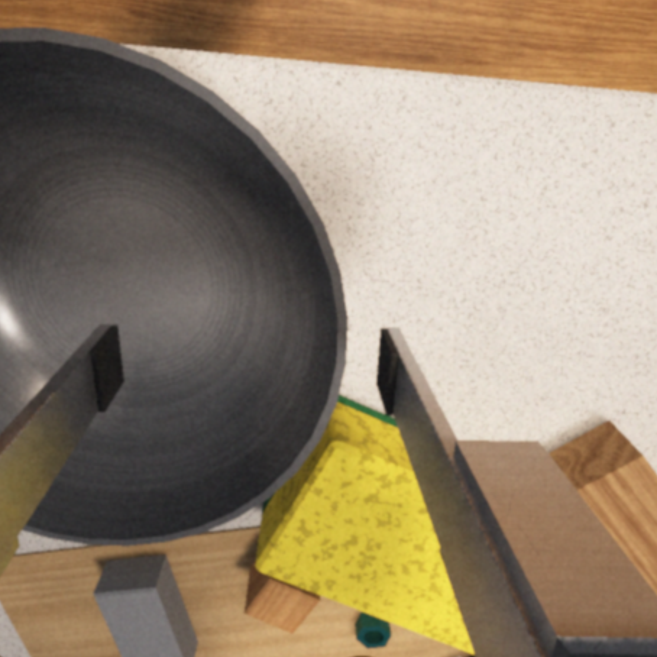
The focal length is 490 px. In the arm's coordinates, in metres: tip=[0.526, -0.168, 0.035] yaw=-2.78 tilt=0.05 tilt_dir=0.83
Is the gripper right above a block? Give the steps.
Block: at (278, 601)
Going straight down, the gripper lands at: (265, 287)
Offset right in the image ~ 0.006 m
Offset up in the image ~ -0.147 m
Image right, in the arm's axes = (cos(yaw), sin(yaw)) = (cos(-2.78), sin(-2.78)) = (-0.935, -0.354)
Image up, in the arm's axes = (-sin(yaw), cos(yaw)) = (0.354, -0.935)
Move = offset right * image right + offset up * image up = 0.006 * (-0.935, -0.354) + (-0.147) * (0.354, -0.935) = (-0.058, 0.135) m
Target = tip + move = (0.526, -0.168) + (-0.058, 0.135) = (0.468, -0.033) m
Length of the move = sqrt((-0.058)**2 + 0.135**2) = 0.147 m
Lined up (within 0.02 m)? 0.147 >= 0.02, so no
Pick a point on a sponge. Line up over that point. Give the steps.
Sponge: at (361, 528)
Going straight down, the gripper lands at: (265, 287)
Offset right in the image ~ 0.039 m
Offset up in the image ~ -0.091 m
Image right, in the arm's axes = (cos(yaw), sin(yaw)) = (cos(-2.78), sin(-2.78)) = (-0.935, -0.354)
Image up, in the arm's axes = (-sin(yaw), cos(yaw)) = (0.354, -0.935)
Move = offset right * image right + offset up * image up = 0.039 * (-0.935, -0.354) + (-0.091) * (0.354, -0.935) = (-0.069, 0.071) m
Target = tip + move = (0.526, -0.168) + (-0.069, 0.071) = (0.457, -0.097) m
Length of the move = sqrt((-0.069)**2 + 0.071**2) = 0.099 m
Lined up already (within 0.02 m)? 0.099 >= 0.02, so no
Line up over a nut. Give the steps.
Nut: at (372, 631)
Going straight down, the gripper lands at: (265, 287)
Offset right in the image ~ 0.055 m
Offset up in the image ~ -0.197 m
Image right, in the arm's axes = (cos(yaw), sin(yaw)) = (cos(-2.78), sin(-2.78)) = (-0.935, -0.354)
Image up, in the arm's axes = (-sin(yaw), cos(yaw)) = (0.354, -0.935)
Move = offset right * image right + offset up * image up = 0.055 * (-0.935, -0.354) + (-0.197) * (0.354, -0.935) = (-0.121, 0.165) m
Target = tip + move = (0.526, -0.168) + (-0.121, 0.165) = (0.405, -0.003) m
Length of the move = sqrt((-0.121)**2 + 0.165**2) = 0.205 m
Lined up already (within 0.02 m)? 0.205 >= 0.02, so no
